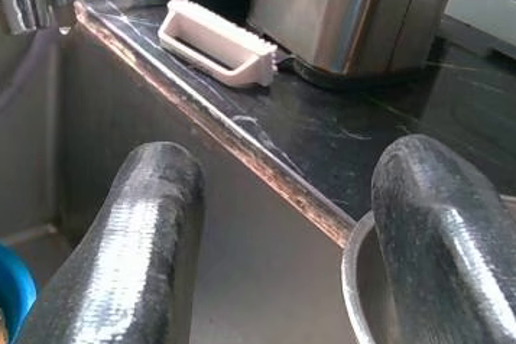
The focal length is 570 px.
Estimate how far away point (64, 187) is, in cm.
47.7
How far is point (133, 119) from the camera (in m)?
0.364
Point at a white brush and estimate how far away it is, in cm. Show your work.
Position in the image: (217, 44)
Edge pixels: (204, 73), (231, 21)
Apparent span = √((231 - 204)² + (73 - 21)²) = 59 px
Physical span ≈ 3.7 cm
Distance from the camera = focal length × physical span / apparent span = 570 × 3.7 / 59 = 35.7 cm
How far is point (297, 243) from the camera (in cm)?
27.1
